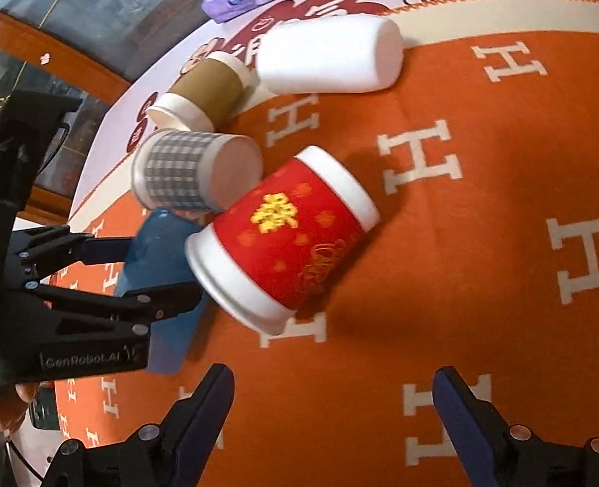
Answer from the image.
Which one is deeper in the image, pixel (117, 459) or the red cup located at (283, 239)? The red cup located at (283, 239)
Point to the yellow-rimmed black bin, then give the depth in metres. Not in view
